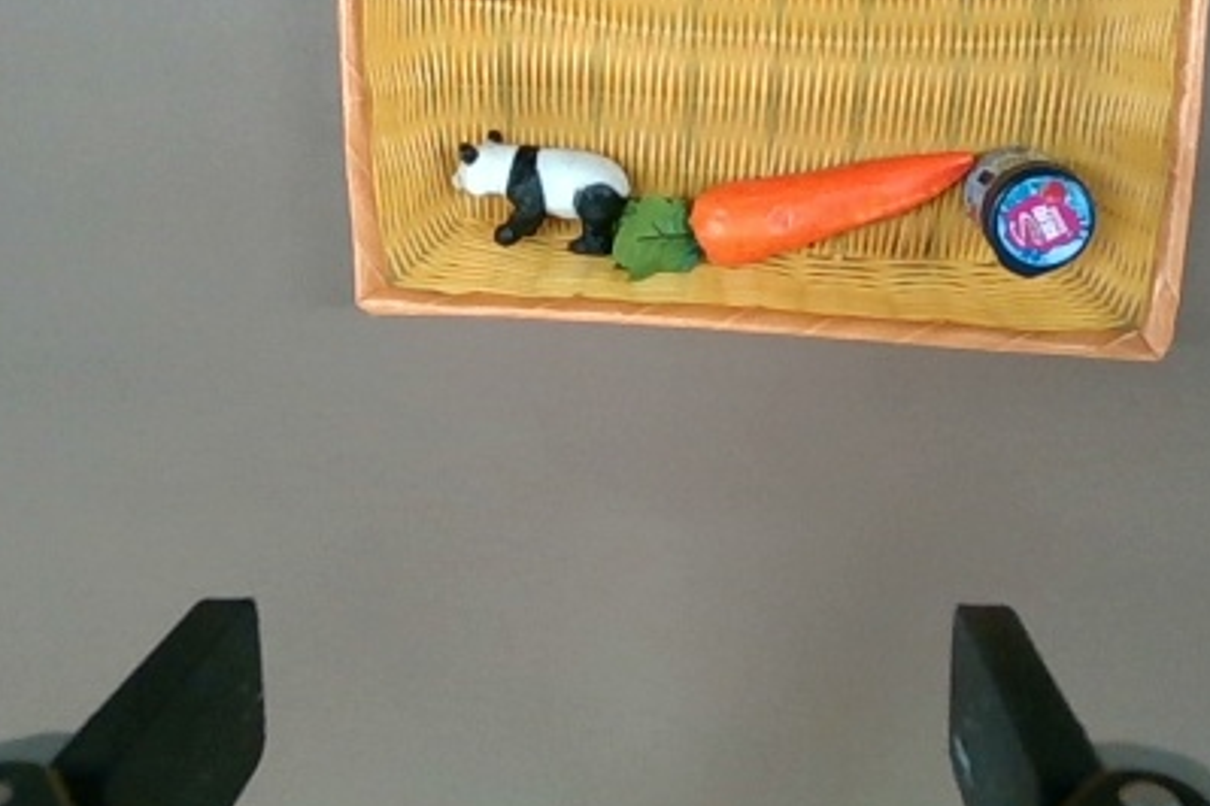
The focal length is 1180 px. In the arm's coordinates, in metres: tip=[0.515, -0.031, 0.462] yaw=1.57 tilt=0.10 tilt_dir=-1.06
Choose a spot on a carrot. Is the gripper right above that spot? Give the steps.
Carrot: at (747, 219)
Where the gripper would land: (738, 234)
Error right in the picture ≈ 0.004 m
Error up in the picture ≈ 0.007 m
Picture right, in the arm's axes = (cos(yaw), sin(yaw)) = (cos(1.57), sin(1.57)) = (0.001, 1.000)
Picture up, in the arm's axes = (-sin(yaw), cos(yaw)) = (-1.000, 0.001)
Move = error right · picture right + error up · picture up = 0.004 · (0.001, 1.000) + 0.007 · (-1.000, 0.001) = (-0.007, 0.004) m
Goal = tip + move = (0.515, -0.031) + (-0.007, 0.004) = (0.508, -0.027) m
Length of the move = √((-0.007)² + 0.004²) = 0.008 m
Lined up (within 0.02 m)? 0.008 < 0.02, so yes
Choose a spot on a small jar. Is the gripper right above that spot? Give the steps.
Small jar: at (1029, 204)
Where the gripper would land: (738, 234)
Error right in the picture ≈ 0.132 m
Error up in the picture ≈ 0.020 m
Picture right, in the arm's axes = (cos(yaw), sin(yaw)) = (cos(1.57), sin(1.57)) = (0.001, 1.000)
Picture up, in the arm's axes = (-sin(yaw), cos(yaw)) = (-1.000, 0.001)
Move = error right · picture right + error up · picture up = 0.132 · (0.001, 1.000) + 0.020 · (-1.000, 0.001) = (-0.020, 0.132) m
Goal = tip + move = (0.515, -0.031) + (-0.020, 0.132) = (0.495, 0.101) m
Length of the move = √((-0.020)² + 0.132²) = 0.134 m
Lined up (within 0.02 m)? 0.134 ≥ 0.02, so no
